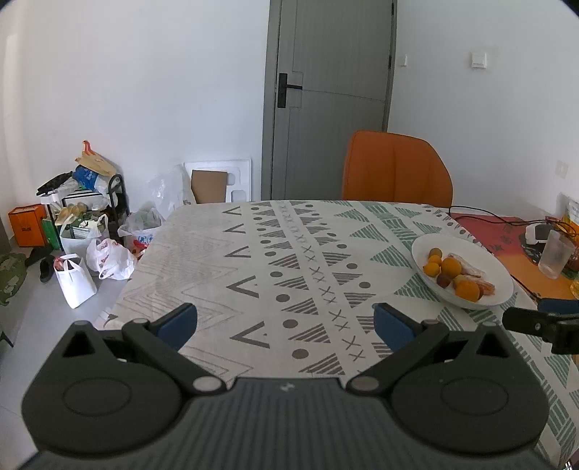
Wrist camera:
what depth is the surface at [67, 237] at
127.5 cm.

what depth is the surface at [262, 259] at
41.7 cm.

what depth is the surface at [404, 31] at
125.5 cm.

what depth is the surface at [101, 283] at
130.8 cm.

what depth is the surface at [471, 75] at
86.0 cm.

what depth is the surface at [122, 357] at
8.0 cm.

